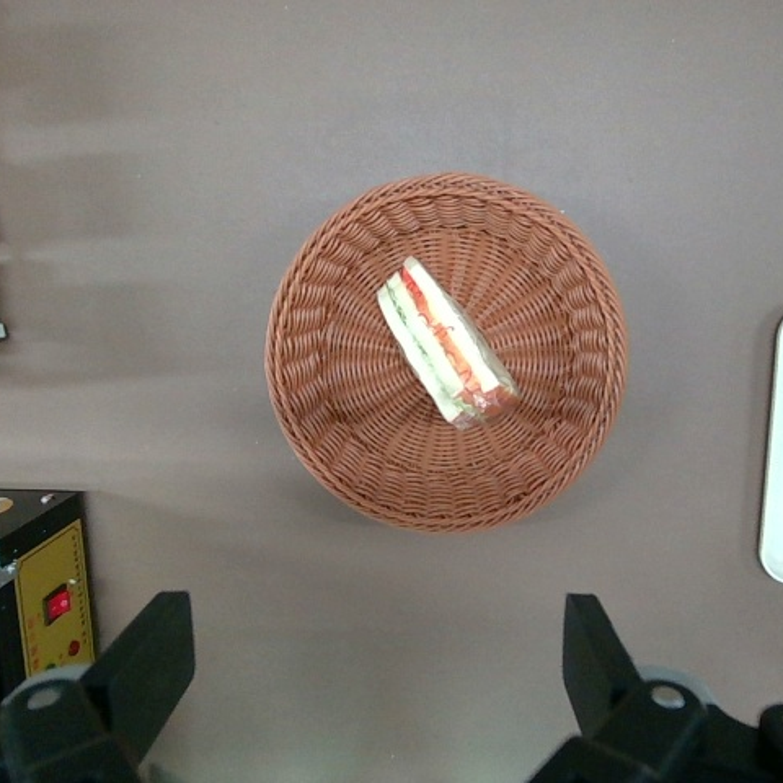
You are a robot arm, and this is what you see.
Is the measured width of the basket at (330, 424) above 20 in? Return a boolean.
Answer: false
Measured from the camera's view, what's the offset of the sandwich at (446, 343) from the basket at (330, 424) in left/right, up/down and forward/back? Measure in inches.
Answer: right 3.9 in; up 2.5 in; back 3.7 in
